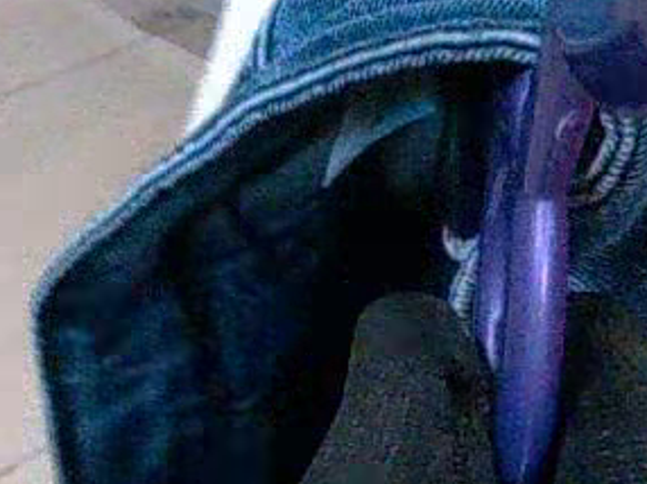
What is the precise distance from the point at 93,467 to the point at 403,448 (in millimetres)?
83

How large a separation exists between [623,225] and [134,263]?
0.206ft

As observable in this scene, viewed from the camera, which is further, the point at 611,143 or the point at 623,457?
the point at 611,143

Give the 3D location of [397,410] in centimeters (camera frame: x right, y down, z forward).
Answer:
(0.6, 1.3, 7.0)

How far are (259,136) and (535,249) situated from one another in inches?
1.58

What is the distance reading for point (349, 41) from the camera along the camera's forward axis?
0.323 feet

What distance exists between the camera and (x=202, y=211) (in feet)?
0.38

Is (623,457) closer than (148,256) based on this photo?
Yes

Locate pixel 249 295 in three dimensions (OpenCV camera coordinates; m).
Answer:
(-0.010, 0.008, 0.136)

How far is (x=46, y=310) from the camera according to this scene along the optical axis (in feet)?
0.40

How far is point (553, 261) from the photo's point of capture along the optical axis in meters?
0.08

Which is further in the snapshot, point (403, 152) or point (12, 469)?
point (12, 469)

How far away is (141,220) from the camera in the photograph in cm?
11.5

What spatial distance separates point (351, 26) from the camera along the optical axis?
0.332ft

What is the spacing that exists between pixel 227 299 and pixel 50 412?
28mm

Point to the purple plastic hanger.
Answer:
[539,234]

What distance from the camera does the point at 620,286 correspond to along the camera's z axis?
115mm

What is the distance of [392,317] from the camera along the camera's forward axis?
8.6 centimetres
